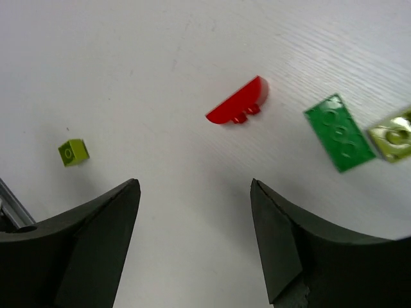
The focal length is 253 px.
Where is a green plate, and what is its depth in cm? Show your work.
Location: (339, 131)
Edge pixels: (320, 102), (357, 164)
Span in pixels = √((357 − 320)² + (164 − 102)²) = 72 px
Physical span ≈ 6.3 cm
Distance = focal length × physical span ÷ span in pixels = 253 × 6.3 ÷ 72 = 22.1 cm
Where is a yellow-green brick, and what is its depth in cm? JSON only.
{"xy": [393, 135], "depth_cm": 19.7}
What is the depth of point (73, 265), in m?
0.08
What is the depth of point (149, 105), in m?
0.31
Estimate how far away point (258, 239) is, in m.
0.13
